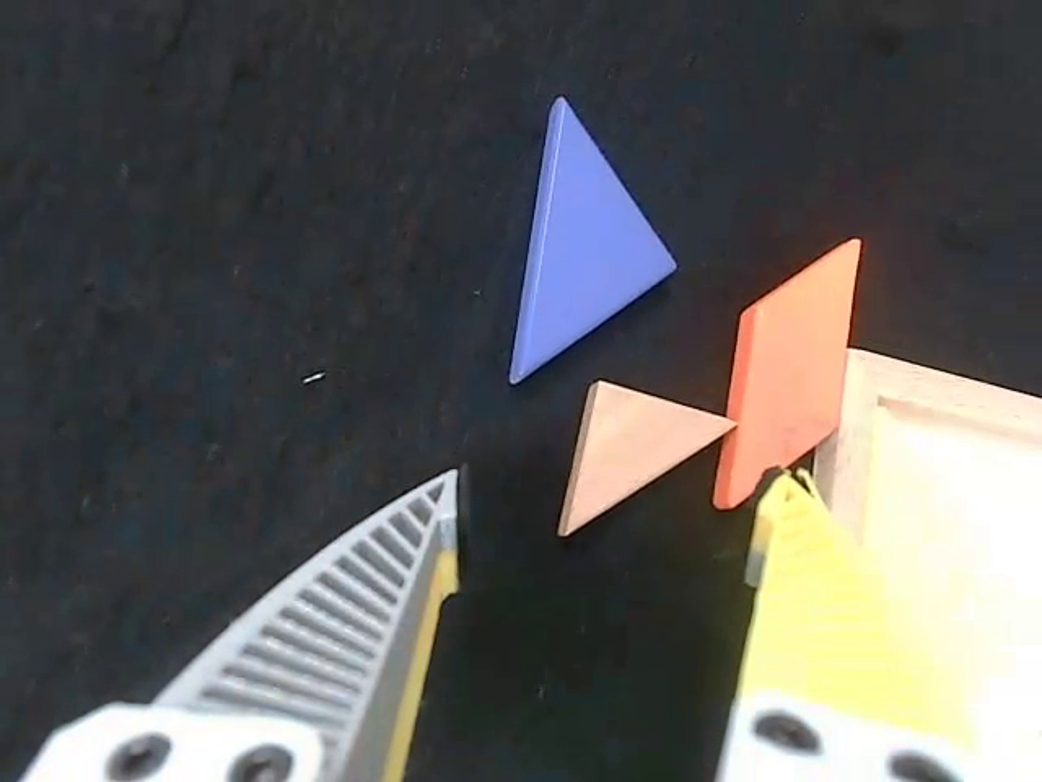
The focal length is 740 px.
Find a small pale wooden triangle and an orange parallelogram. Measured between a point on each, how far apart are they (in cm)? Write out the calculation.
Small pale wooden triangle: at (627, 448), depth ≈ 16.7 cm
Orange parallelogram: at (793, 367), depth ≈ 17.9 cm
Difference across the image ≈ 4.6 cm
Depth difference = 17.9 - 16.7 = 1.2 cm
Total distance = √(difference across the image² + depth difference²) = √(4.6² + 1.2²) = 4.8 cm
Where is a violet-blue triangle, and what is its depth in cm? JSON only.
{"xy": [586, 245], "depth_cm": 16.5}
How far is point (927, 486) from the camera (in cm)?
18.2
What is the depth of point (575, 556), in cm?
16.4
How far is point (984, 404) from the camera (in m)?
0.189
